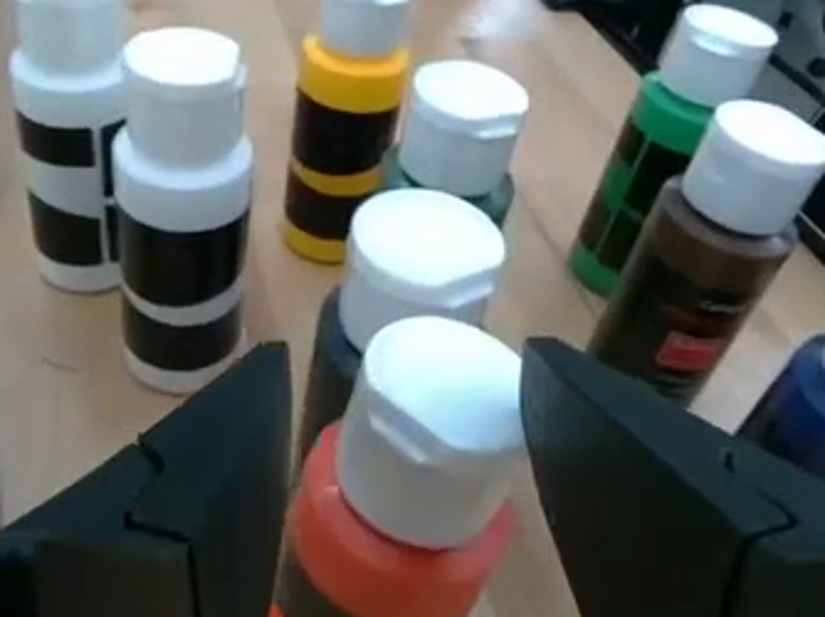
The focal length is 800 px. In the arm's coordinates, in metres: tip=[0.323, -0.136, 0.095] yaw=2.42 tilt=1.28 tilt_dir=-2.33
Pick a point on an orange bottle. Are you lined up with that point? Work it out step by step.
Orange bottle: at (401, 519)
Going straight down, the gripper lands at: (400, 369)
Offset right in the image ≈ 0.003 m
Offset up in the image ≈ -0.011 m
Image right, in the arm's axes = (cos(yaw), sin(yaw)) = (cos(2.42), sin(2.42)) = (-0.751, 0.661)
Image up, in the arm's axes = (-sin(yaw), cos(yaw)) = (-0.661, -0.751)
Move = offset right × image right + offset up × image up = 0.003 × (-0.751, 0.661) + (-0.011) × (-0.661, -0.751) = (0.005, 0.010) m
New position = tip + move = (0.323, -0.136) + (0.005, 0.010) = (0.328, -0.126) m
Distance to move = √(0.005² + 0.010²) = 0.011 m
Lined up (within 0.02 m)? 0.011 < 0.02, so yes
